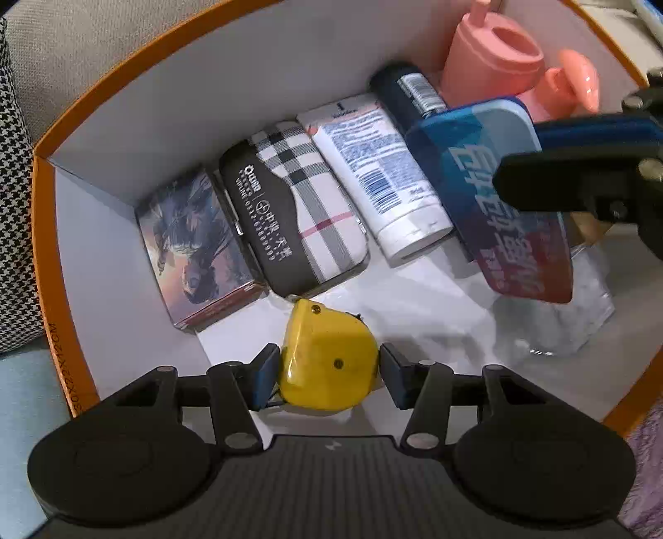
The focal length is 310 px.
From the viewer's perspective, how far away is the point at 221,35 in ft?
0.32

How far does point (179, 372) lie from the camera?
144mm

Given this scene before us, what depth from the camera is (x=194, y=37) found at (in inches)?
3.59

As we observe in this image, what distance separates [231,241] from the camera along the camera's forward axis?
161mm

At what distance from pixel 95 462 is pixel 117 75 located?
136 mm

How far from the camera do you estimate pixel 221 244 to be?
0.16m

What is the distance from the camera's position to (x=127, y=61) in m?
0.08

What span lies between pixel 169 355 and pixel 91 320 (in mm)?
53

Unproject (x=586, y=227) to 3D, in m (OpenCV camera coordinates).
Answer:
(0.142, -0.029, 0.130)

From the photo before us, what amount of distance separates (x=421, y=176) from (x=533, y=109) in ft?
0.26

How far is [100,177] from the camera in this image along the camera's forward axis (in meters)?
0.13

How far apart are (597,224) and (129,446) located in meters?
0.22

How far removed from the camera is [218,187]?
0.567 ft

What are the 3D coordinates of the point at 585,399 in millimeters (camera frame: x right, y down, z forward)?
(187, 89, 161)

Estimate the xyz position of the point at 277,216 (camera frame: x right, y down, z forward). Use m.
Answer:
(-0.029, -0.034, 0.164)

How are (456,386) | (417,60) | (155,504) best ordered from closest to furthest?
(155,504) < (456,386) < (417,60)

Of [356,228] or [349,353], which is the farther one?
[356,228]

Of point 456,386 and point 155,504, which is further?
point 456,386

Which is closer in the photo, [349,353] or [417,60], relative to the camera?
[349,353]

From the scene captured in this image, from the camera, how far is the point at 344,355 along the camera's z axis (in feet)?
0.47

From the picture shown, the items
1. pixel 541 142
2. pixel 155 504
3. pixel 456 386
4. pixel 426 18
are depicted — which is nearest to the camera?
pixel 155 504

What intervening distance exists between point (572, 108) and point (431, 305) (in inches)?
5.43

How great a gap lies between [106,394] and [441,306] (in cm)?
17.1
